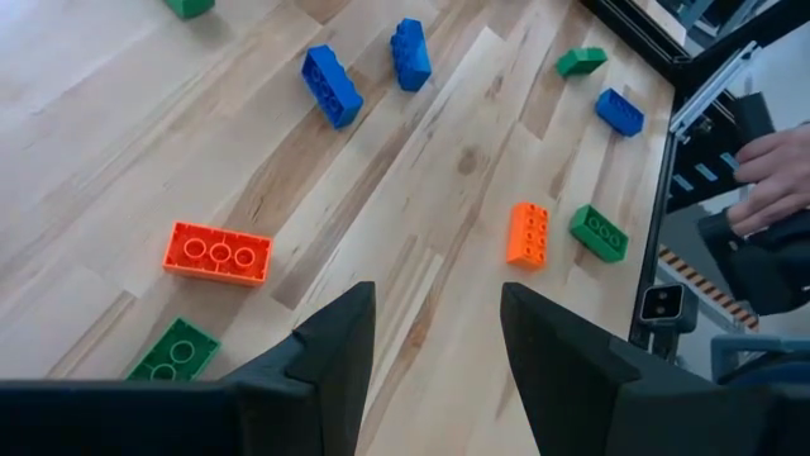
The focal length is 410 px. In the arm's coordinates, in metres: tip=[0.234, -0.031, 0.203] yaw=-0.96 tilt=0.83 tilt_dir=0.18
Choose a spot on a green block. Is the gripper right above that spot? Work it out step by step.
Green block: at (170, 356)
Spot straight below the gripper: (297, 363)
Offset right in the picture: about -0.080 m
Offset up in the picture: about 0.000 m
Picture right, in the arm's axes = (cos(yaw), sin(yaw)) = (cos(-0.96), sin(-0.96)) = (0.574, -0.819)
Picture up, in the arm's axes = (-sin(yaw), cos(yaw)) = (0.819, 0.574)
Move = offset right * picture right + offset up * picture up = -0.080 * (0.574, -0.819) + 0.000 * (0.819, 0.574) = (-0.046, 0.066) m
Goal = tip + move = (0.234, -0.031) + (-0.046, 0.066) = (0.188, 0.035) m
Length of the move = sqrt((-0.046)^2 + 0.066^2) = 0.080 m
Lined up (within 0.02 m)? 0.080 >= 0.02, so no
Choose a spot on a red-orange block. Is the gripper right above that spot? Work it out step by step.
Red-orange block: at (217, 252)
Spot straight below the gripper: (297, 363)
Offset right in the picture: about -0.065 m
Offset up in the picture: about 0.070 m
Picture right, in the arm's axes = (cos(yaw), sin(yaw)) = (cos(-0.96), sin(-0.96)) = (0.574, -0.819)
Picture up, in the arm's axes = (-sin(yaw), cos(yaw)) = (0.819, 0.574)
Move = offset right * picture right + offset up * picture up = -0.065 * (0.574, -0.819) + 0.070 * (0.819, 0.574) = (0.020, 0.093) m
Goal = tip + move = (0.234, -0.031) + (0.020, 0.093) = (0.254, 0.062) m
Length of the move = sqrt(0.020^2 + 0.093^2) = 0.095 m
Lined up (within 0.02 m)? 0.095 >= 0.02, so no
